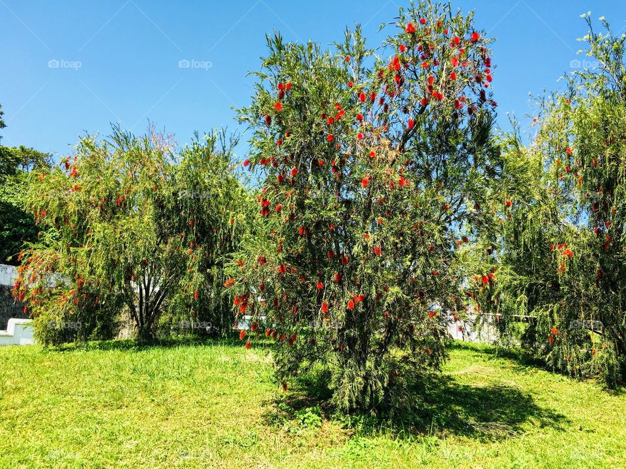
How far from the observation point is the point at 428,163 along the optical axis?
7023 mm

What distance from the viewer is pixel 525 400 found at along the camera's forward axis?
9.09 m

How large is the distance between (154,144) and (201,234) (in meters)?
3.40

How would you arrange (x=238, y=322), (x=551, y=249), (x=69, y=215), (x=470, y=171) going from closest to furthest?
(x=470, y=171)
(x=551, y=249)
(x=69, y=215)
(x=238, y=322)

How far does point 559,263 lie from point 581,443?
4.89 meters

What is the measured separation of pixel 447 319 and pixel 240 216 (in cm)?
754

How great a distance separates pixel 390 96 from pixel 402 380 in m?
4.67

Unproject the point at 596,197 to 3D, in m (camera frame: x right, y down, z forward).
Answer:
(6.64, -0.86, 9.77)

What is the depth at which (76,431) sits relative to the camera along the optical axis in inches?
240

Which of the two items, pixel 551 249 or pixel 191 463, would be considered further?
pixel 551 249

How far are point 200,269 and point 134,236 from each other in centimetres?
242

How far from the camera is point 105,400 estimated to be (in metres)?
7.41

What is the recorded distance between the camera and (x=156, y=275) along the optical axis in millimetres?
13477

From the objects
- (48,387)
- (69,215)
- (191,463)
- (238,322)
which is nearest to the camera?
(191,463)

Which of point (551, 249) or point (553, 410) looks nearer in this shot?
point (553, 410)

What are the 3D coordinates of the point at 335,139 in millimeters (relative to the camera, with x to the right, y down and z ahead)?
(361, -1535, 6691)

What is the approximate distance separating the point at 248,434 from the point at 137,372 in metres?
4.13

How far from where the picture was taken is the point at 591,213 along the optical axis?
9.98m

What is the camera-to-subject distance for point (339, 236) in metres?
6.67

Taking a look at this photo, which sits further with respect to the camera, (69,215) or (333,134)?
(69,215)

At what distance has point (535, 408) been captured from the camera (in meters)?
8.54

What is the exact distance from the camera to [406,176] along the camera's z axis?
6.58 m

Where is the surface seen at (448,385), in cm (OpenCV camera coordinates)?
(325, 364, 999)
